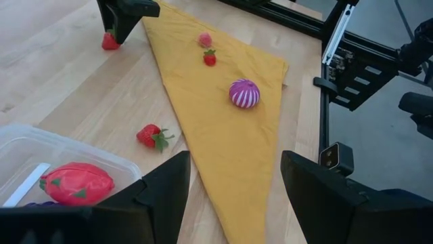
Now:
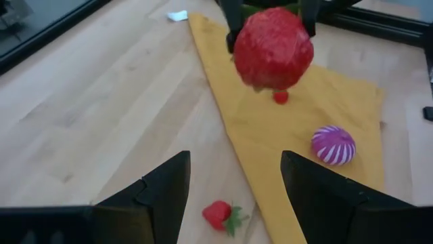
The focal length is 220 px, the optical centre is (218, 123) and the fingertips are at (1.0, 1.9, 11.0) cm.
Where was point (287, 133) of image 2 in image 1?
[212, 86]
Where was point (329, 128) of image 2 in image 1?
[241, 79]
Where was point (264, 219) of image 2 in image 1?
[187, 142]
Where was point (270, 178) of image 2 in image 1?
[195, 115]
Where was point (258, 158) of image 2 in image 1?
[187, 101]
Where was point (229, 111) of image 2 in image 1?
[166, 67]
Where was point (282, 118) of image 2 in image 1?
[209, 75]
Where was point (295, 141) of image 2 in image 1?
[218, 92]
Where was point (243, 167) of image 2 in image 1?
[173, 106]
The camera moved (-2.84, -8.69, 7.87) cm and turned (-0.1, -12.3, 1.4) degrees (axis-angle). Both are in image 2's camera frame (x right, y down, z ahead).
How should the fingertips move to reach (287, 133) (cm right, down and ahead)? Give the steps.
In image 1: (212, 86)
Lens distortion: small
Corrected for the turn = (212, 86) rotated by (0.1, 12.3, -1.4) degrees = (259, 85)
Parallax in y = 85 − 133 = -48 px
Pixels from centre = 85 − 123 = -38 px
Depth = (focal length × move down − pixels from centre × move ahead) / parallax = (220 × (-8.69) − (-38) × 7.87) / (-48) = (-1911.8 − (-299.06)) / (-48) = -1612.74 / (-48) = 33.6 cm
Right of the camera ≈ 10.7 cm
Down from the camera ≈ 1.5 cm
Offset = (right, down, depth) − fingertips = (10.7, 1.5, 33.6) − (1.0, 1.9, 11.0) = (9.7, -0.4, 22.6) cm
Between the fingers? no
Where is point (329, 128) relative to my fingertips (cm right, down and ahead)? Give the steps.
In image 1: (241, 79)
Lens distortion: small
Corrected for the turn = (241, 79) rotated by (0.1, 12.3, -1.4) degrees = (289, 75)
Parallax in y = 75 − 128 = -53 px
Pixels from centre = 75 − 123 = -48 px
Depth = (focal length × move down − pixels from centre × move ahead) / parallax = (220 × (-8.69) − (-48) × 7.87) / (-53) = (-1911.8 − (-377.76)) / (-53) = -1534.04 / (-53) = 28.9 cm
Right of the camera = (x − centre x) × depth / focal length = (329 − 218) × 28.9 / 220 = 14.6 cm
Down from the camera = (y − centre y) × depth / focal length = (128 − 123) × 28.9 / 220 = 0.7 cm
Offset = (right, down, depth) − fingertips = (14.6, 0.7, 28.9) − (1.0, 1.9, 11.0) = (13.6, -1.2, 17.9) cm
Between the fingers? no
